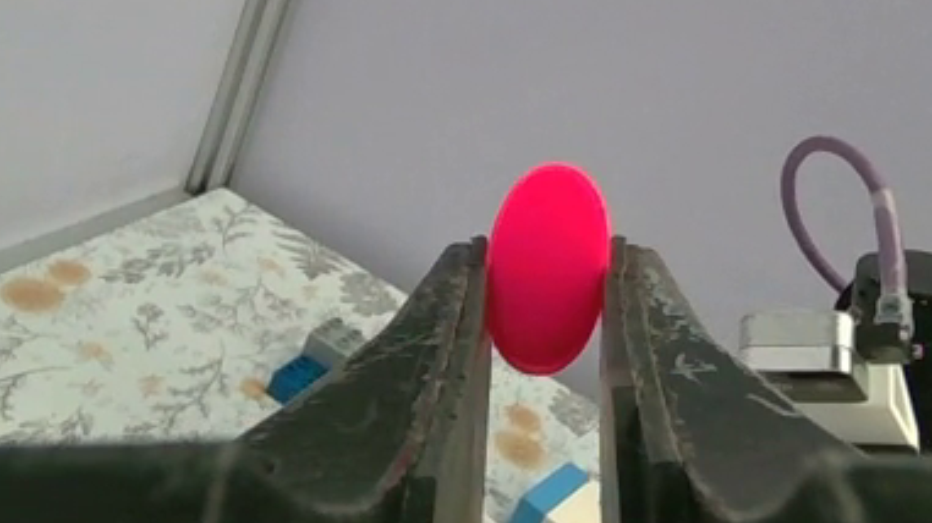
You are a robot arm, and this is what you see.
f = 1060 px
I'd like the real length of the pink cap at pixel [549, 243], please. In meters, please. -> 0.026 meters.
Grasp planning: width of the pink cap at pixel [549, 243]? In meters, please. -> 0.015 meters.
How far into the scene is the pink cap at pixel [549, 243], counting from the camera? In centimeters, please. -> 13.1 centimeters.
